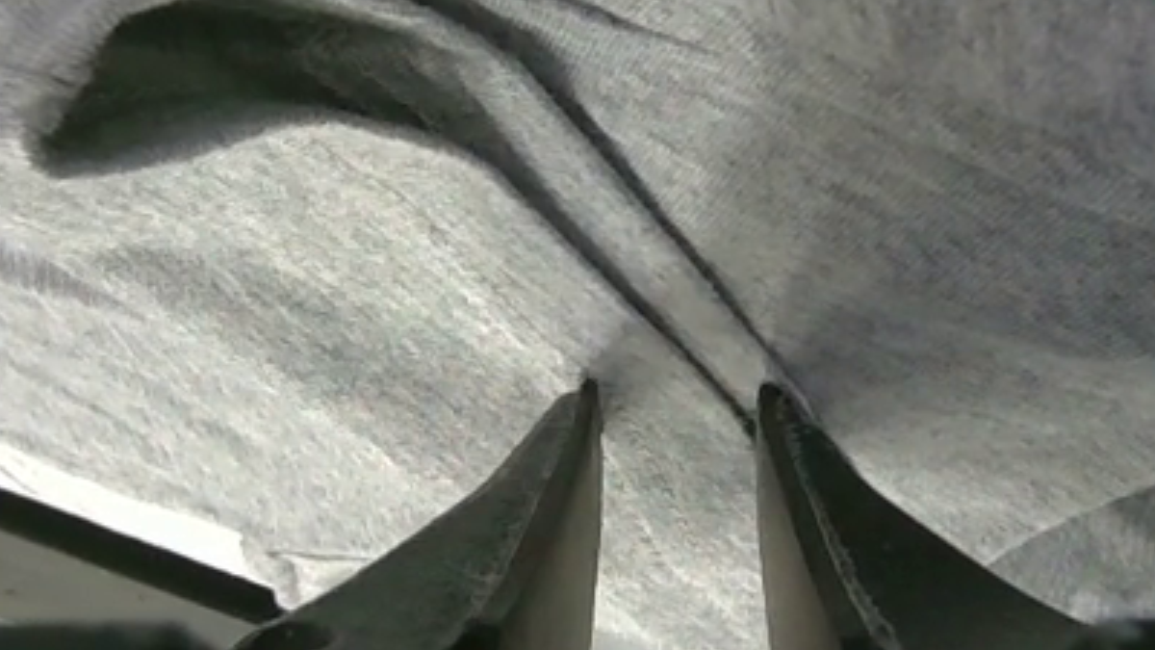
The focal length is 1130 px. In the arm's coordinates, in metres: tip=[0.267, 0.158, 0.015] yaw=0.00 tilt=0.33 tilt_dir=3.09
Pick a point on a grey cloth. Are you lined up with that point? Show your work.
Grey cloth: at (1020, 13)
Going straight down, the gripper lands at: (678, 414)
Offset right in the picture ≈ 0.030 m
Offset up in the picture ≈ 0.072 m
Picture right, in the arm's axes = (cos(yaw), sin(yaw)) = (cos(0.00), sin(0.00)) = (1.000, 0.000)
Picture up, in the arm's axes = (-sin(yaw), cos(yaw)) = (0.000, 1.000)
Move = offset right * picture right + offset up * picture up = 0.030 * (1.000, 0.000) + 0.072 * (0.000, 1.000) = (0.030, 0.072) m
Goal = tip + move = (0.267, 0.158) + (0.030, 0.072) = (0.297, 0.230) m
Length of the move = sqrt(0.030^2 + 0.072^2) = 0.078 m
Lined up (within 0.02 m)? 0.078 >= 0.02, so no
